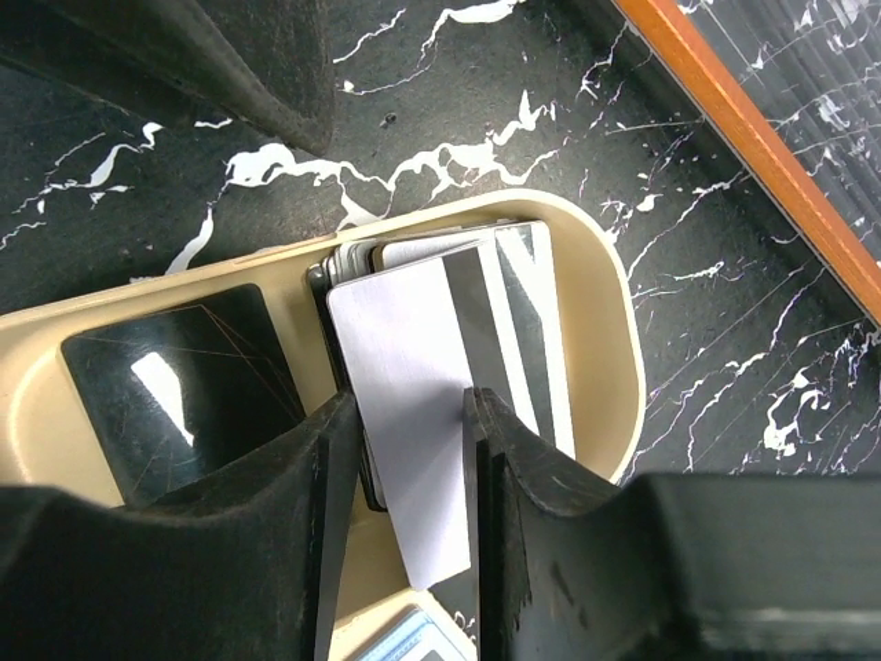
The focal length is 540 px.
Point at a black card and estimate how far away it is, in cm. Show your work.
Location: (185, 386)
Endpoints: (94, 426), (281, 349)
Span in pixels = sqrt((281 - 94)**2 + (426 - 349)**2) = 202 px
Actual span ~ 5.5 cm
Distance from the camera = focal length * actual span / span in pixels = 540 * 5.5 / 202 = 14.7 cm
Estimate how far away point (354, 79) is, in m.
0.172
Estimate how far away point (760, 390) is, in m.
0.249
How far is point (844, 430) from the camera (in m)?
0.273
